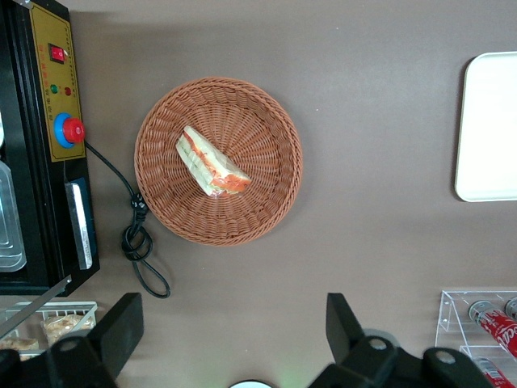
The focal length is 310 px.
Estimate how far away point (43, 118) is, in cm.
46.8
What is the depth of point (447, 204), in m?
0.607
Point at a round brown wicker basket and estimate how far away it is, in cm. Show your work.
Position in the image: (266, 203)
Opposite edges: (134, 162), (302, 162)
Apparent size = 302 - 134 = 168 px
Physical size ~ 29.1 cm
Distance = focal length * physical size / apparent size = 310 * 29.1 / 168 = 53.7 cm
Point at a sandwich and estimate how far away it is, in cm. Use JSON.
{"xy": [212, 164], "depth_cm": 48.5}
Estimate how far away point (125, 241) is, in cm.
61.4
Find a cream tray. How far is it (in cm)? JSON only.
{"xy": [489, 130], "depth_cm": 57.3}
